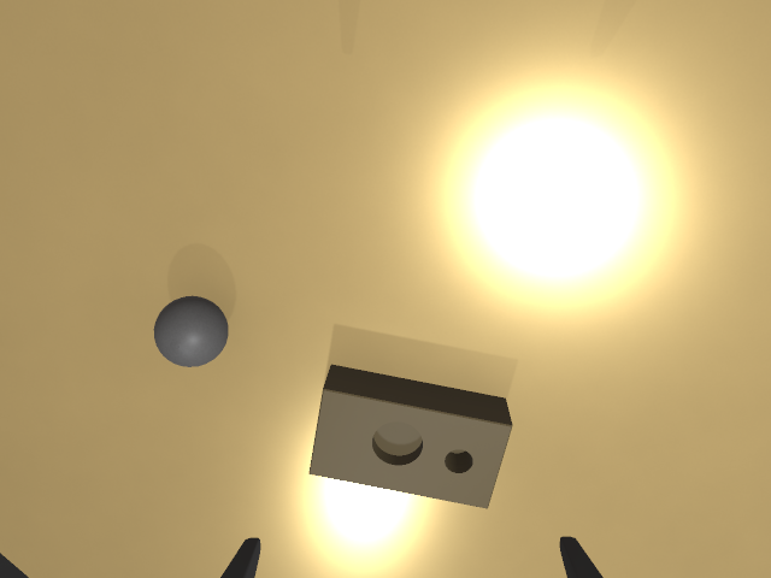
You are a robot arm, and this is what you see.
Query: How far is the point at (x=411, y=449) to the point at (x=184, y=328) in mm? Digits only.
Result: 103
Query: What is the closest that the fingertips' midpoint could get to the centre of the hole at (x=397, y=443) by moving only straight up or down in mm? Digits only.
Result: 34
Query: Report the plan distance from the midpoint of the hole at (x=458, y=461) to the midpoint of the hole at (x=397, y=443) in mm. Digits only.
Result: 26
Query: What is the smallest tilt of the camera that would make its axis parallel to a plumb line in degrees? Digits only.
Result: 20
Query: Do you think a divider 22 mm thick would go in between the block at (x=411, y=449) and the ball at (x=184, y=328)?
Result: Yes.
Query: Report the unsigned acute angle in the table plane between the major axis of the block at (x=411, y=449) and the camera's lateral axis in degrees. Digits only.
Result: 10
